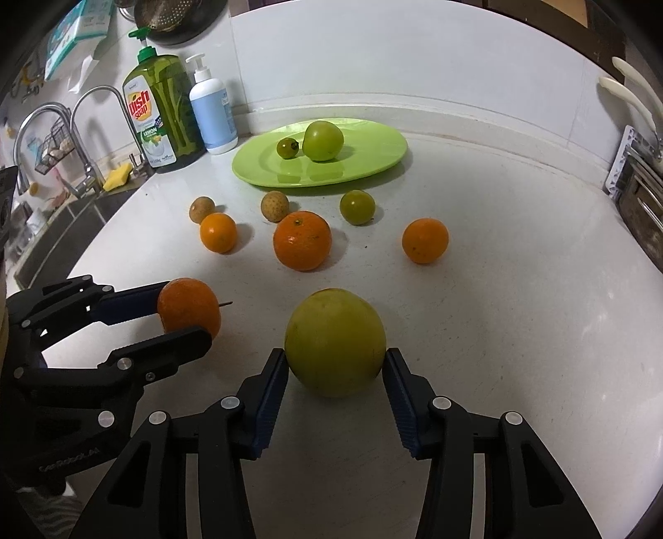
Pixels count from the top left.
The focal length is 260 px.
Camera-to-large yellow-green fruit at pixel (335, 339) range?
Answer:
Roughly 10.2 centimetres from the viewpoint.
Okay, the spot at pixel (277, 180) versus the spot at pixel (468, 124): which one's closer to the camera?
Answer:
The spot at pixel (277, 180) is in front.
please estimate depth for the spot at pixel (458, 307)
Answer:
Roughly 15.6 centimetres from the viewpoint.
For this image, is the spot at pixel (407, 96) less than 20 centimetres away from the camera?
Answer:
no
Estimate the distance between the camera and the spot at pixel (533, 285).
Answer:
The depth is 16.0 centimetres.
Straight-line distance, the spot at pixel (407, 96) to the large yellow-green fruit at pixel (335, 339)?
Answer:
Just about 39.5 centimetres.
